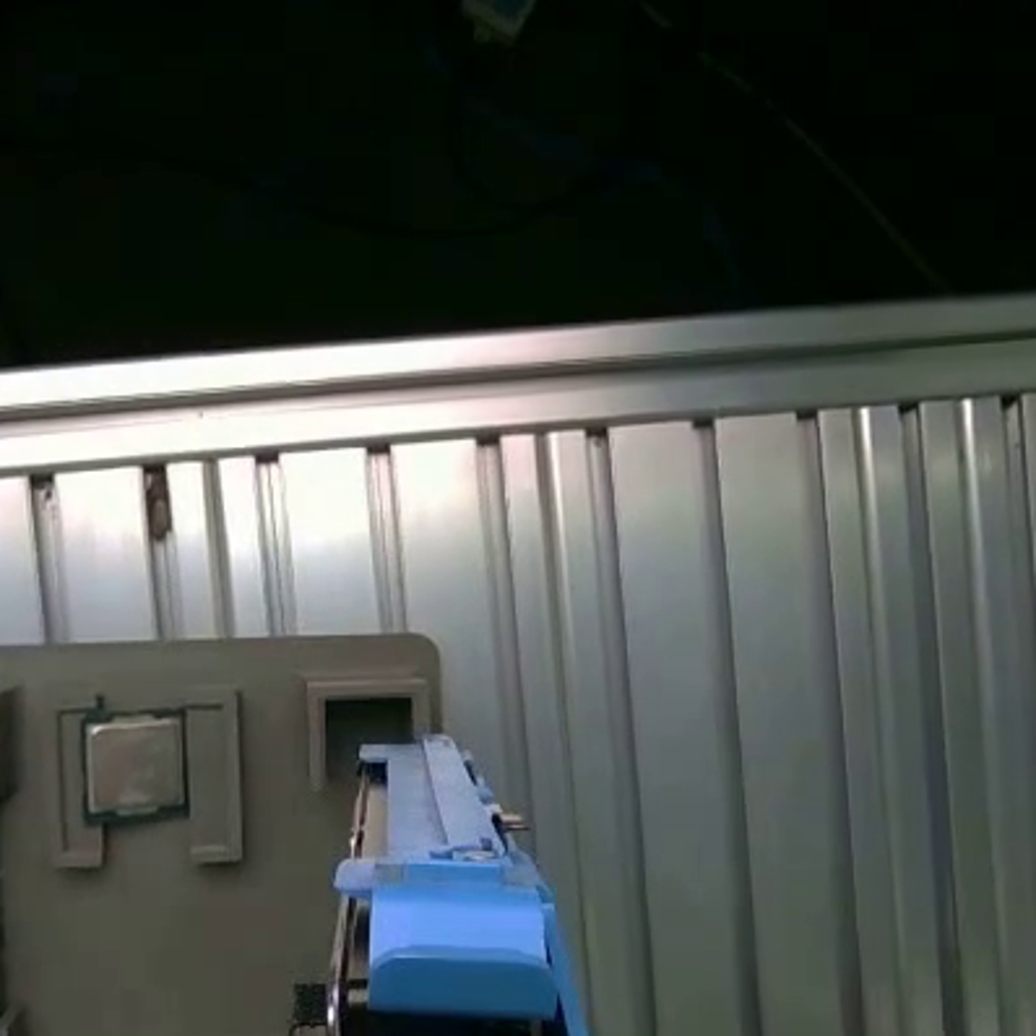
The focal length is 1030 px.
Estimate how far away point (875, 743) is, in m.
0.38
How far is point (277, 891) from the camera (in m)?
0.36
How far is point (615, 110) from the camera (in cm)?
113.1
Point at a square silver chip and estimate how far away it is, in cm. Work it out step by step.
Position in the image: (136, 756)
Edges: (132, 716), (137, 812)
Size in pixels = √((137 - 132)² + (812 - 716)²) = 96 px
Physical size ≈ 3.3 cm
Distance = focal length · physical size / size in pixels = 1030 · 3.3 / 96 = 35.4 cm
